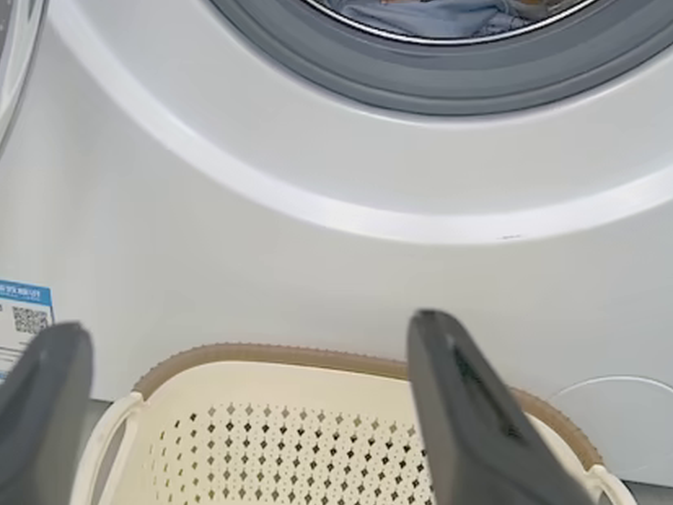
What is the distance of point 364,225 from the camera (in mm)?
471

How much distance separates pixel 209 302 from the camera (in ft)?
1.682

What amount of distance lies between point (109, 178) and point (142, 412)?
0.450 feet

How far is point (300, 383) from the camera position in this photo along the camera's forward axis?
0.511m

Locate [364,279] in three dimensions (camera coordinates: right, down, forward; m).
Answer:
(0.015, 0.016, 0.492)

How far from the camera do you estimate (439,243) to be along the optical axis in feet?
1.547

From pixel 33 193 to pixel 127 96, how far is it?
0.093 m

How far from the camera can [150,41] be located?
0.415 meters

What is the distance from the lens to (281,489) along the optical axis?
555mm

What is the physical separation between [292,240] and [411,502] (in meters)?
0.211

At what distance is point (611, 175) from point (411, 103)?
118mm

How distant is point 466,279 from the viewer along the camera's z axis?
19.18 inches

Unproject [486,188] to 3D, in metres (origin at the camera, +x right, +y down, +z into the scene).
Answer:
(0.084, -0.037, 0.464)

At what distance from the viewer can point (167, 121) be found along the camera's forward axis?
0.439 meters

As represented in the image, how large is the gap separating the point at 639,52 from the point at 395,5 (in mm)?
179

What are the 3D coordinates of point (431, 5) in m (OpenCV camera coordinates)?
(0.062, -0.166, 0.532)

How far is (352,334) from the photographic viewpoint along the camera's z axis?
52.2 cm

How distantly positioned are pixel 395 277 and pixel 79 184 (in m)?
0.197
